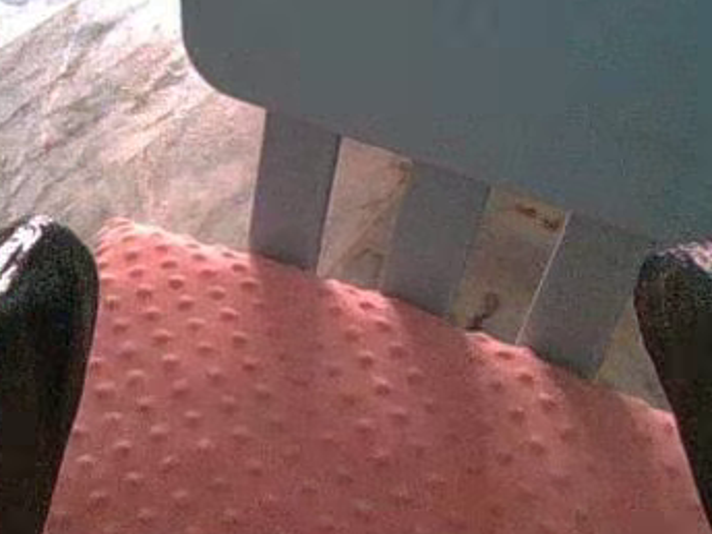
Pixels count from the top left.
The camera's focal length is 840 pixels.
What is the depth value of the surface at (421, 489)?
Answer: 0.435m or so.
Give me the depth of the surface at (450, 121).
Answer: Looks like 0.451m.
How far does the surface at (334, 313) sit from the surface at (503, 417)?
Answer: My estimate is 0.114m.
